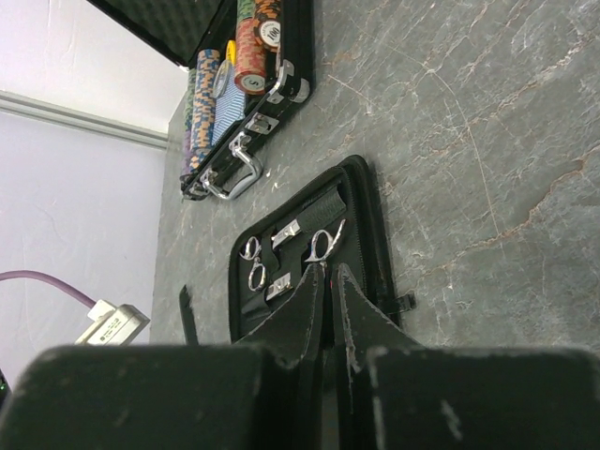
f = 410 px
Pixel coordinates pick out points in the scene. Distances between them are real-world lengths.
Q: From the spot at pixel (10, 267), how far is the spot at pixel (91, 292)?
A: 139 mm
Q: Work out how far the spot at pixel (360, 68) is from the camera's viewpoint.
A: 306 mm
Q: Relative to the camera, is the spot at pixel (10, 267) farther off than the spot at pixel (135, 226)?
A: no
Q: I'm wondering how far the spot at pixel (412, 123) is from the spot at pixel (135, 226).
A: 795 mm
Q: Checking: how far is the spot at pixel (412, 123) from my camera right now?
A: 246 mm
